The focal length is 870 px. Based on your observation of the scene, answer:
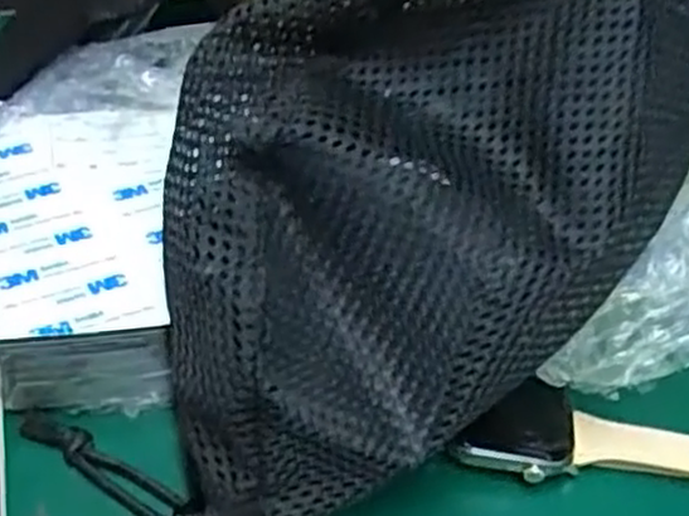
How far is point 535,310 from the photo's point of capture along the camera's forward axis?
9.33 inches

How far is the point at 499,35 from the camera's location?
25.5cm

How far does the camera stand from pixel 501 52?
25.6 centimetres

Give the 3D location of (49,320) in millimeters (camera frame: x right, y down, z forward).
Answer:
(-90, 19, 263)

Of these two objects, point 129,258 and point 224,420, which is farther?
point 129,258

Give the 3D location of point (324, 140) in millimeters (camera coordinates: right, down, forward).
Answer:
(-5, -30, 220)

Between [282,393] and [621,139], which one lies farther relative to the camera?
[621,139]

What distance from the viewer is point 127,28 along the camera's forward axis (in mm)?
362

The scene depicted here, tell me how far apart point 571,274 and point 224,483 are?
109mm

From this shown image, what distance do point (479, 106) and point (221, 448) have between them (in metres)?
0.122

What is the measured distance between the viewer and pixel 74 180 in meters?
0.318

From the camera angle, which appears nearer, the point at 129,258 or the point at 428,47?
the point at 428,47

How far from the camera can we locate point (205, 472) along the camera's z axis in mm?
236

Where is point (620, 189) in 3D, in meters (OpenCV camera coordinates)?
(0.076, -0.019, 0.243)

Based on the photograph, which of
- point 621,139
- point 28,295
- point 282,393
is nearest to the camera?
point 282,393

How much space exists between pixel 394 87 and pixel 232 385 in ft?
0.337

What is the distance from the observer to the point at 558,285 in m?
0.238

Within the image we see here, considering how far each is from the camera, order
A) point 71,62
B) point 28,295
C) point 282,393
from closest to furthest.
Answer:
point 282,393
point 28,295
point 71,62

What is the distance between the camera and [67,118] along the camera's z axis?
0.339 m

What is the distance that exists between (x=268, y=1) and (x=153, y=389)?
0.130 m

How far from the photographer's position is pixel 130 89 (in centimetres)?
34.7

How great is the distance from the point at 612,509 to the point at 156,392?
5.89 inches

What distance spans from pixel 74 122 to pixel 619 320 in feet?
0.702
